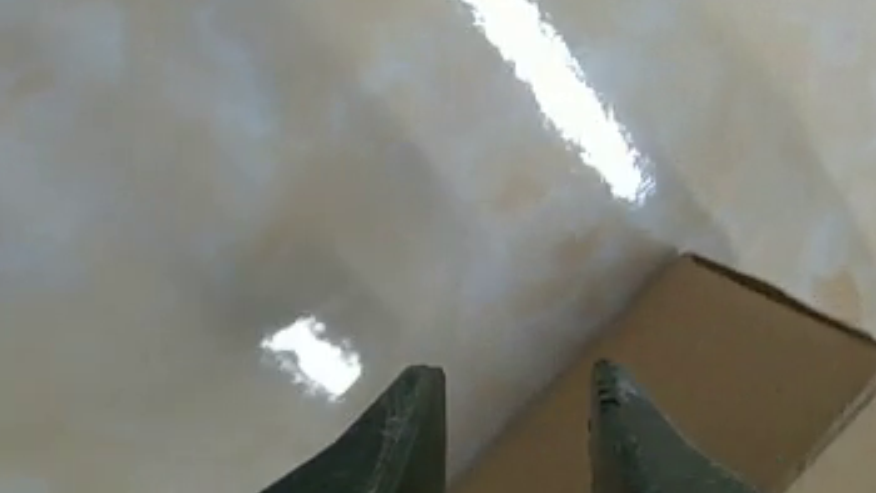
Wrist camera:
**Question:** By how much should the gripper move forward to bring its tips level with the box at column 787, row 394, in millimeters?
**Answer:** Close to 5 mm.

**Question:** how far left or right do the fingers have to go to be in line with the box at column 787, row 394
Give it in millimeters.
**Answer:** Something like 44 mm right.

